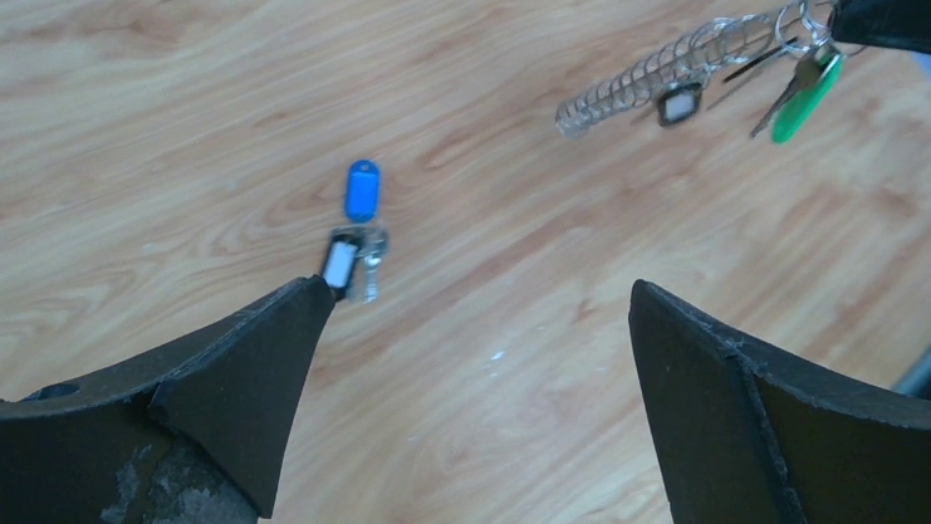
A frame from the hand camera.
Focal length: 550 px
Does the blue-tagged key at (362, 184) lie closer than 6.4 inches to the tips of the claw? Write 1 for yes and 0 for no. 0
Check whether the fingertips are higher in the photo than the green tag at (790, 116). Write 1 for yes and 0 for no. 0.
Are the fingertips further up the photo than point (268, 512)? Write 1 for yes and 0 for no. 1.
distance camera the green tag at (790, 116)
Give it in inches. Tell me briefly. Looks like 9.7 inches.
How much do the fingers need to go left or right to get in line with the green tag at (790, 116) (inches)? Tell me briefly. About 5.7 inches right, I think.
